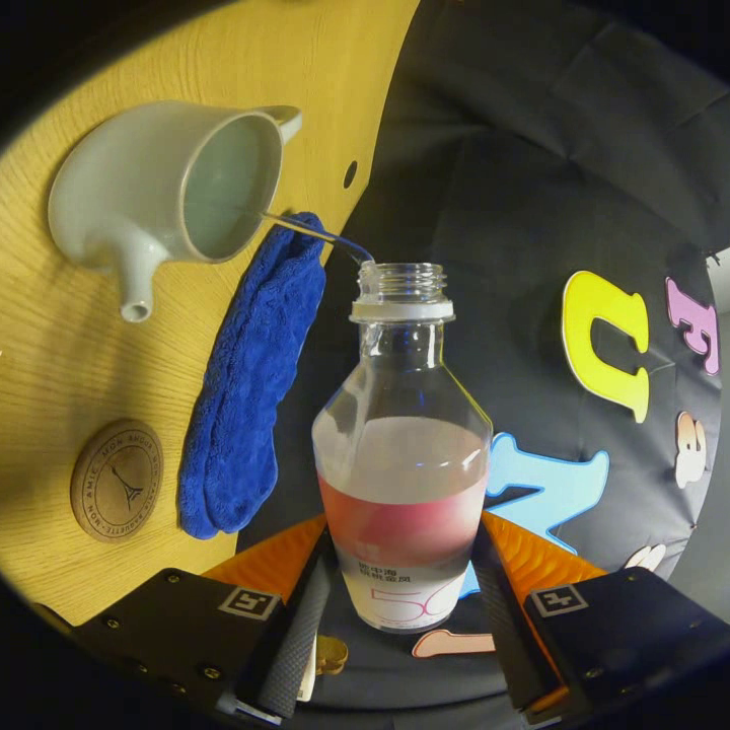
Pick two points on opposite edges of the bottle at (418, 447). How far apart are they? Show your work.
Physical size ≈ 5.1 cm
Edges: (314, 444), (489, 450)
Size in pixels = √((489 - 314)² + (450 - 444)²) = 175 px
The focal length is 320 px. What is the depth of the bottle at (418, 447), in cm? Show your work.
Distance from the camera = focal length × physical size / size in pixels = 320 × 5.1 / 175 = 9.3 cm
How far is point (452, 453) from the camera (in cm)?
8.4
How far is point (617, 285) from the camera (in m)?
0.645
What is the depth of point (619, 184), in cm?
70.6
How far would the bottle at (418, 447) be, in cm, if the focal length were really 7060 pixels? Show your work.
Distance from the camera = focal length × physical size / size in pixels = 7060 × 5.1 / 175 = 205.7 cm
